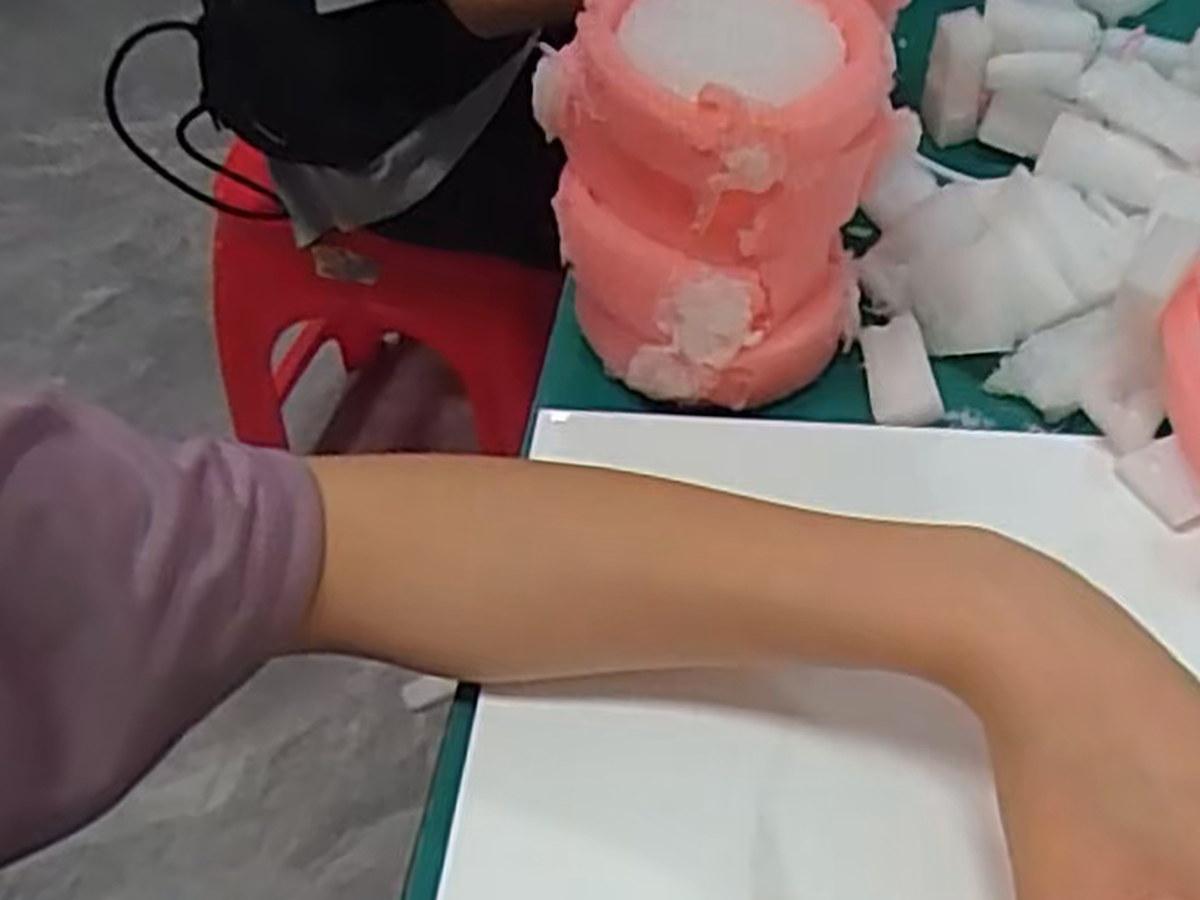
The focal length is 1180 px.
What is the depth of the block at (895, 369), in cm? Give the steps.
Edges: (891, 318), (925, 426)
Physical size ≈ 4.1 cm
Apparent size = √((925 − 891)² + (426 − 318)²) = 113 px
Distance from the camera = focal length × physical size / apparent size = 1180 × 4.1 / 113 = 42.8 cm
